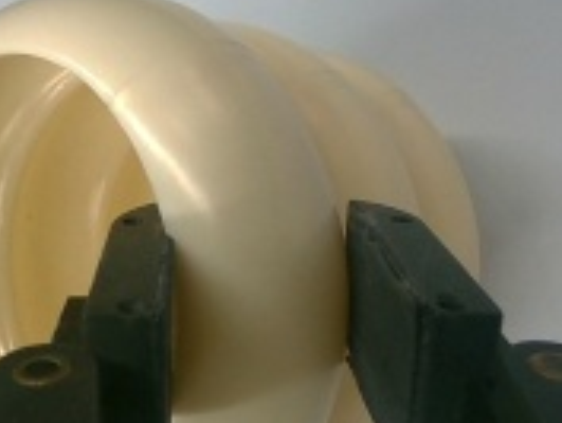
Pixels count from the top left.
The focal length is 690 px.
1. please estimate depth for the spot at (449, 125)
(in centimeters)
about 20.5 centimeters
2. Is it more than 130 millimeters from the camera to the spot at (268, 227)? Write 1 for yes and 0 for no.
0
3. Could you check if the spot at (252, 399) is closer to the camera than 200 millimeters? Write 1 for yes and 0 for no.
1
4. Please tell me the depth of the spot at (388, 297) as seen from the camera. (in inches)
about 3.3 inches
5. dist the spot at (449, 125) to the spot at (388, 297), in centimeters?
about 13.1 centimeters
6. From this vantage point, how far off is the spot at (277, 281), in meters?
about 0.088 meters
